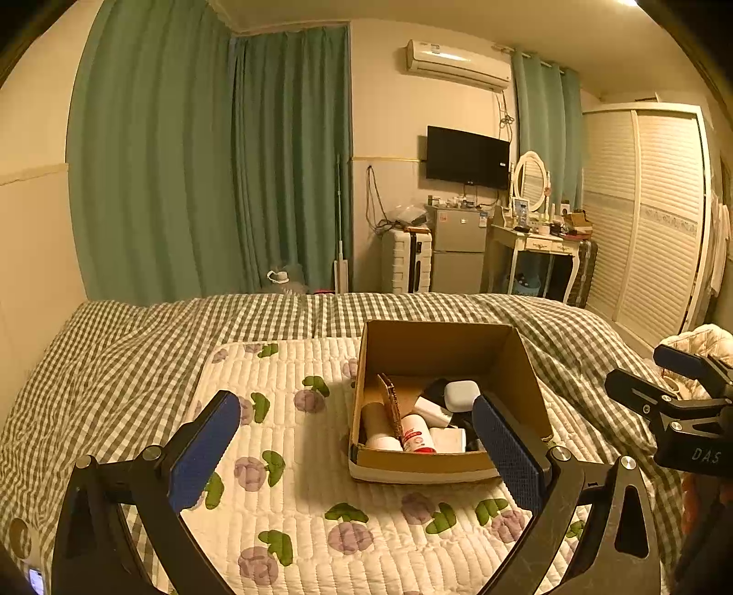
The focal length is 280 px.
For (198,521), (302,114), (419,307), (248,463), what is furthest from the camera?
(302,114)

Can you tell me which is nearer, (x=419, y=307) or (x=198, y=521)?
(x=198, y=521)

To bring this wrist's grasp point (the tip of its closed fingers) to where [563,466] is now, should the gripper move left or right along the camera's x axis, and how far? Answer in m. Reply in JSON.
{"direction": "right", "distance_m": 0.060}

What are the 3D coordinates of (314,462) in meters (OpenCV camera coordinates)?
(-0.050, 0.182, 0.306)

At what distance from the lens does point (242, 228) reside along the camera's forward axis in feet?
6.698

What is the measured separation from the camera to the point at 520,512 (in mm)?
229

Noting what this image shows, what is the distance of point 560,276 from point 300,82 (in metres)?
2.721

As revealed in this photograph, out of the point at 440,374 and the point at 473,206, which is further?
the point at 473,206

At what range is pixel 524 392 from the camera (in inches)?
11.90

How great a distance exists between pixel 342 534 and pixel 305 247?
2.131 metres

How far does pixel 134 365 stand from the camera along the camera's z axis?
355mm

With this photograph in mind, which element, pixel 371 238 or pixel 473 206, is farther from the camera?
pixel 371 238

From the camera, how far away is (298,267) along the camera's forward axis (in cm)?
210.2

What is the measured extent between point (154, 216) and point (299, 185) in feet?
4.093

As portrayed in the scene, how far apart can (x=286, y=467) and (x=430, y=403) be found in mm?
199

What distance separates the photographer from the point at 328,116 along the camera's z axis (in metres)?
1.778

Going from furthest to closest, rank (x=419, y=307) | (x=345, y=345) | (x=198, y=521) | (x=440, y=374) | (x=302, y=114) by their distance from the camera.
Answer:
(x=302, y=114) → (x=419, y=307) → (x=345, y=345) → (x=440, y=374) → (x=198, y=521)

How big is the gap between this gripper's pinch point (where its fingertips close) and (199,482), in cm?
8.2

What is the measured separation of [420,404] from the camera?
343 millimetres

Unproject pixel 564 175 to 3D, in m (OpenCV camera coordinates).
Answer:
(1.910, -1.258, 1.820)

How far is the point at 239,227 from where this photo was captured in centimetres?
203.8

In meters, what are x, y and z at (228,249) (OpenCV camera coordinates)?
(-0.924, -0.466, 1.867)

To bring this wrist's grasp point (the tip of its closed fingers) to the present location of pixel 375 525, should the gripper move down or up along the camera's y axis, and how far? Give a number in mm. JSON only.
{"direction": "down", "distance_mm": 193}

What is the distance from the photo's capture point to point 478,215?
5.711ft

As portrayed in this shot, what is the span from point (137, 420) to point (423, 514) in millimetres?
379

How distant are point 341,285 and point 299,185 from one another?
887mm

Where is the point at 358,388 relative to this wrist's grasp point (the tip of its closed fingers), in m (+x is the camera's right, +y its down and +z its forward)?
(0.003, 0.044, 0.156)
